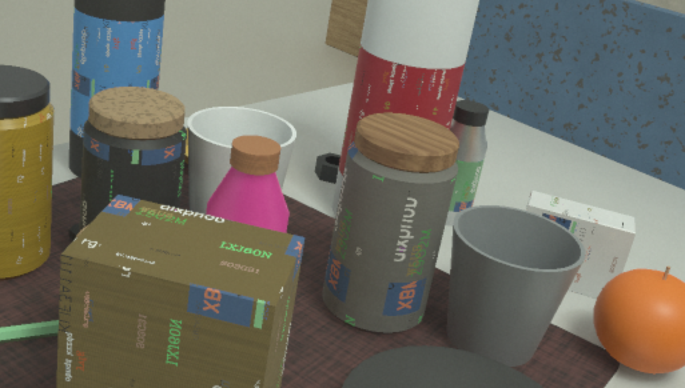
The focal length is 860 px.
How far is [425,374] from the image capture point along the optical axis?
563mm

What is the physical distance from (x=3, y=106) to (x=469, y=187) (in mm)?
412

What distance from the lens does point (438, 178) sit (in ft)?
1.849

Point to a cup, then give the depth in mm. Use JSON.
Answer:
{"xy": [502, 292], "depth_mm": 569}

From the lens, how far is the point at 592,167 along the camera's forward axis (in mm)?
976

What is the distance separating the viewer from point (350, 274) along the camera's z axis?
0.595 metres

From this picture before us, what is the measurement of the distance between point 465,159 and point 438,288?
133 millimetres

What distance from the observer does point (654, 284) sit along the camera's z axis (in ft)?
1.986

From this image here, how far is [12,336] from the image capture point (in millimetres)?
532

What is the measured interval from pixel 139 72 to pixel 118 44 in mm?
32

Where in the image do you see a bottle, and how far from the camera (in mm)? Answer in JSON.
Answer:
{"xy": [419, 8], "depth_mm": 655}

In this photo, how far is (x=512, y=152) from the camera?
0.977m

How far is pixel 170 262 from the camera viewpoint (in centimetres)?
36.9

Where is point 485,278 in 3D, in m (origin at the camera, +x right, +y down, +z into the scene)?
(0.093, 0.055, 0.570)

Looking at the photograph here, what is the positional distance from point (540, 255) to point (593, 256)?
90 mm

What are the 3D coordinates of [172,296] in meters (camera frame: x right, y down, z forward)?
(-0.072, 0.044, 0.361)
